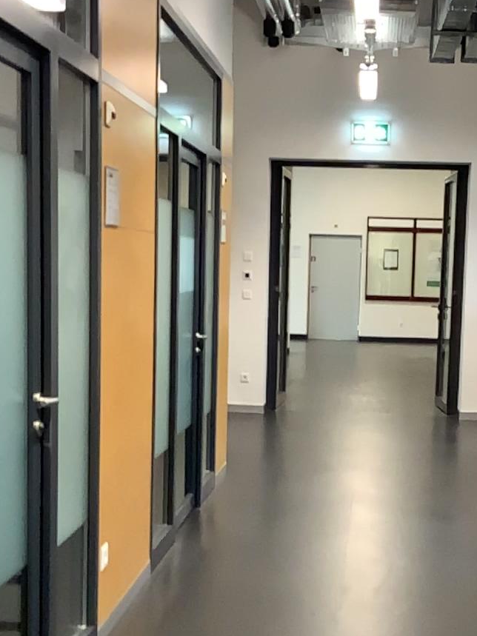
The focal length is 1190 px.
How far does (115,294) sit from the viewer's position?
4507mm

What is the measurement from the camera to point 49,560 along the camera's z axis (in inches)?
146

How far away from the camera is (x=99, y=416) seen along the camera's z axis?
4.43m

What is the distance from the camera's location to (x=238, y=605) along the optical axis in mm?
4904

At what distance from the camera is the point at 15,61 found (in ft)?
11.2
